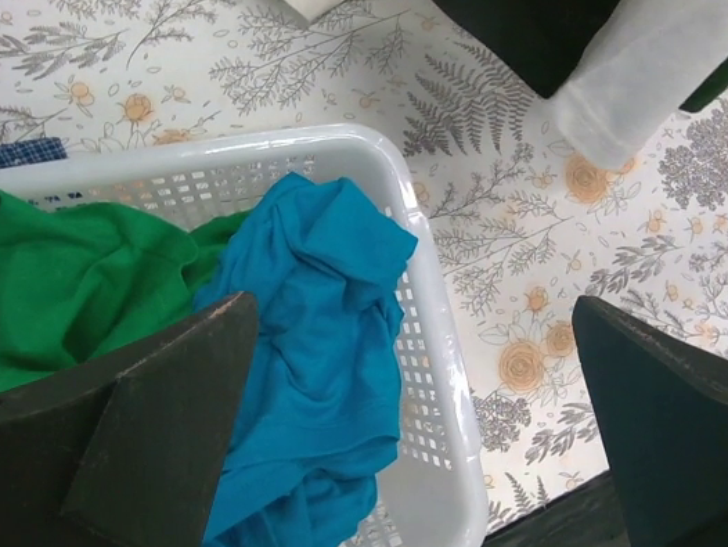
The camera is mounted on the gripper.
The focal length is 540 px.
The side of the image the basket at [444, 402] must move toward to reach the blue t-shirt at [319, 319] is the left.
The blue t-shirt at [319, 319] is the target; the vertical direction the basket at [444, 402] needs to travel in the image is up.
